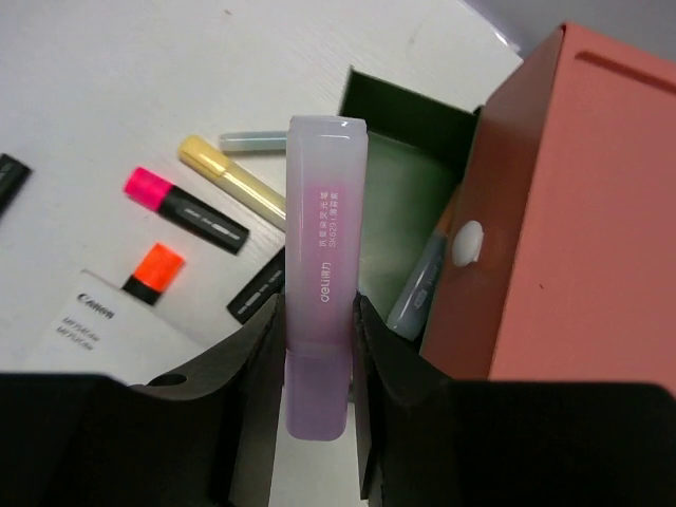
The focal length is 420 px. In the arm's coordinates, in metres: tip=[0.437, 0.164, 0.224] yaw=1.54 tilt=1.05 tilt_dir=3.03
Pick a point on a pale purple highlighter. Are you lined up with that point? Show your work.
Pale purple highlighter: pixel (325, 211)
Where the gripper would land if lowered straight down: (320, 305)
Offset right in the image ≈ -0.002 m
Offset up in the image ≈ 0.028 m
Image right, in the arm's axes = (cos(yaw), sin(yaw)) = (cos(1.54), sin(1.54)) = (0.031, 1.000)
Image up, in the arm's axes = (-sin(yaw), cos(yaw)) = (-1.000, 0.031)
Move = offset right * image right + offset up * image up = -0.002 * (0.031, 1.000) + 0.028 * (-1.000, 0.031) = (-0.028, -0.001) m
Goal = tip + move = (0.437, 0.164) + (-0.028, -0.001) = (0.409, 0.163) m
Length of the move = sqrt((-0.028)^2 + (-0.001)^2) = 0.028 m
Lined up (within 0.02 m)? 0.028 >= 0.02, so no
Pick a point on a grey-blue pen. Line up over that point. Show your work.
Grey-blue pen: pixel (420, 290)
Where the gripper would land if lowered straight down: (320, 305)
Offset right in the image ≈ 0.079 m
Offset up in the image ≈ 0.015 m
Image right, in the arm's axes = (cos(yaw), sin(yaw)) = (cos(1.54), sin(1.54)) = (0.031, 1.000)
Image up, in the arm's axes = (-sin(yaw), cos(yaw)) = (-1.000, 0.031)
Move = offset right * image right + offset up * image up = 0.079 * (0.031, 1.000) + 0.015 * (-1.000, 0.031) = (-0.013, 0.079) m
Goal = tip + move = (0.437, 0.164) + (-0.013, 0.079) = (0.424, 0.243) m
Length of the move = sqrt((-0.013)^2 + 0.079^2) = 0.080 m
Lined up before moving (within 0.02 m)? 0.080 >= 0.02, so no
